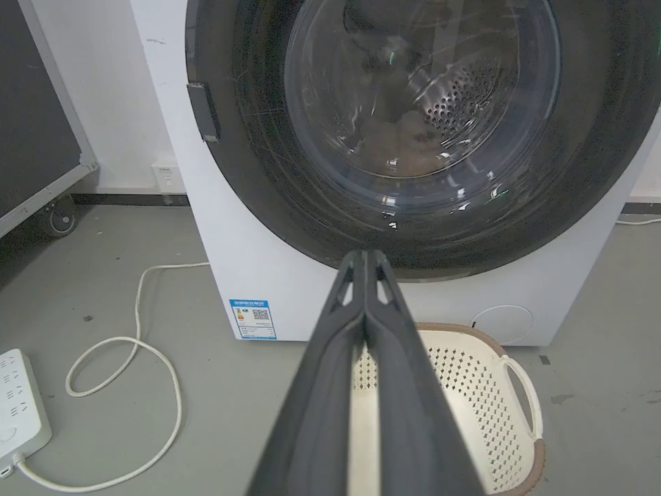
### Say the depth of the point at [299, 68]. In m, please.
It's about 0.393m away.

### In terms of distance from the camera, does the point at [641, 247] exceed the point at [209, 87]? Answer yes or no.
yes

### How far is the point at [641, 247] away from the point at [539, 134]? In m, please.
Looks like 0.817m.

